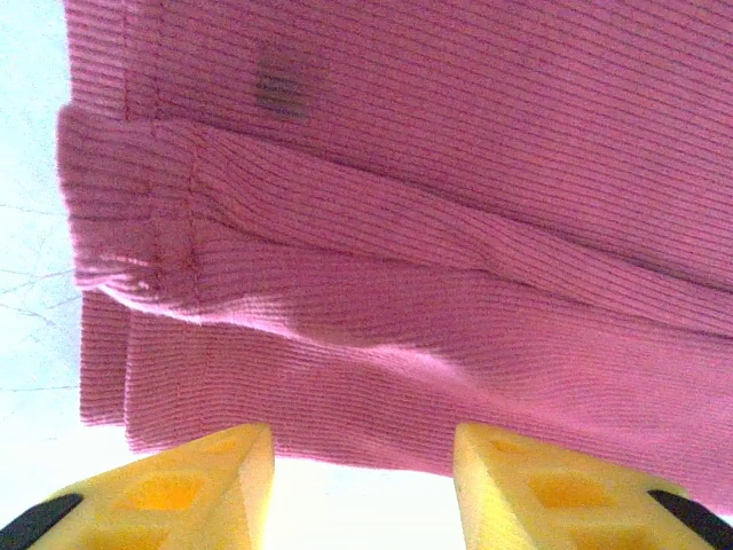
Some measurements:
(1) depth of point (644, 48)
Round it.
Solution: 3 inches.
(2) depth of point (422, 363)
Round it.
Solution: 4 inches.
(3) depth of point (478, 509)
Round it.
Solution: 3 inches.
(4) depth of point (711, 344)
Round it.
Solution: 4 inches.
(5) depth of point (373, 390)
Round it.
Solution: 4 inches.
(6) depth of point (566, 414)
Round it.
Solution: 5 inches.
